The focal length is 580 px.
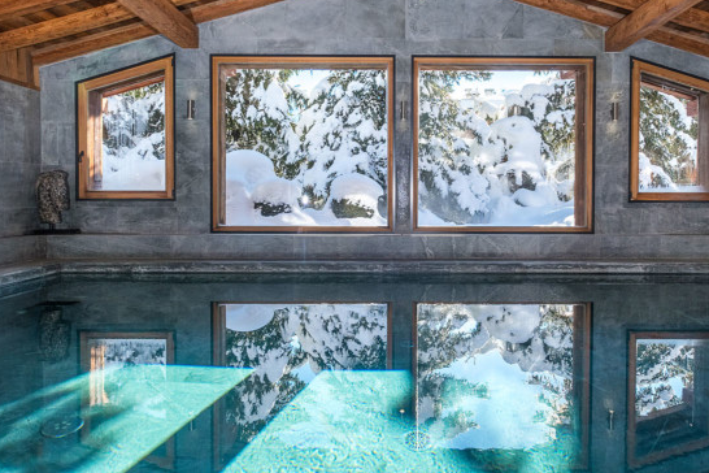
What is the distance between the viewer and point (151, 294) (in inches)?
214

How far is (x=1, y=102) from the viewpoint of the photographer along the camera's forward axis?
263 inches

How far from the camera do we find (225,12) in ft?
23.4

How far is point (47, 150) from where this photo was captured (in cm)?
745

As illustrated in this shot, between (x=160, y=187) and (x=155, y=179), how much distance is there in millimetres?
139

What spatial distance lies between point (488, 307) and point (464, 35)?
12.8 ft

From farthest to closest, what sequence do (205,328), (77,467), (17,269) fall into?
(17,269) → (205,328) → (77,467)

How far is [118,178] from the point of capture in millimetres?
7607

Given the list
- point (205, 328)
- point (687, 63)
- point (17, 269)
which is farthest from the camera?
point (687, 63)

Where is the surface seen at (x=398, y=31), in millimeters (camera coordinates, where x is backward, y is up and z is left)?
(-7159, 2537, -548)

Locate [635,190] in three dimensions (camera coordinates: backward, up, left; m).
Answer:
(-6.97, 0.57, -3.48)

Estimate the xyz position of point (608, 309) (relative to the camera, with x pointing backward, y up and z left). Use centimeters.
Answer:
(-457, -59, -206)

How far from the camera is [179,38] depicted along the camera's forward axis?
682 centimetres

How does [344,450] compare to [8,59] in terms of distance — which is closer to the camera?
[344,450]

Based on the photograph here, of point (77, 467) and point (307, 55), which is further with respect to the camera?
point (307, 55)

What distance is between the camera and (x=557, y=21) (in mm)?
7041

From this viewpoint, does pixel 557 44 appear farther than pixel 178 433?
Yes

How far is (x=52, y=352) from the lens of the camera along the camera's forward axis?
3.53 m

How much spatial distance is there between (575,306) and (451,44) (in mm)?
3851

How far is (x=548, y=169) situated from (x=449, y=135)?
1500mm

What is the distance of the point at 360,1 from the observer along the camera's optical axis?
7183 millimetres

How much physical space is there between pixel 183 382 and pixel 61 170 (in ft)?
17.2

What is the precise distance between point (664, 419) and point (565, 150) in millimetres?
6150
